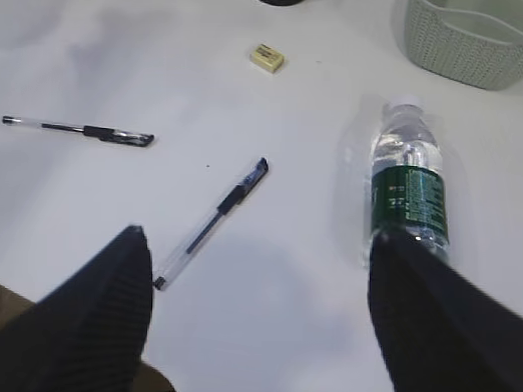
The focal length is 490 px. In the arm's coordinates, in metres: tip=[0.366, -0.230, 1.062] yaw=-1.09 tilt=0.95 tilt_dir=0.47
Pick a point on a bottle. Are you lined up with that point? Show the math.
Bottle: pixel (407, 184)
Where the gripper would land, going straight down: (251, 360)
Offset right in the image: about 0.126 m
Offset up in the image: about 0.122 m
Image right, in the arm's axes = (cos(yaw), sin(yaw)) = (cos(-1.09), sin(-1.09)) = (0.462, -0.887)
Image up, in the arm's axes = (-sin(yaw), cos(yaw)) = (0.887, 0.462)
Move = offset right * image right + offset up * image up = 0.126 * (0.462, -0.887) + 0.122 * (0.887, 0.462) = (0.166, -0.055) m
New position = tip + move = (0.366, -0.230) + (0.166, -0.055) = (0.532, -0.285) m
Length of the move = sqrt(0.166^2 + (-0.055)^2) = 0.175 m
Lined up (within 0.02 m)? 0.175 >= 0.02, so no
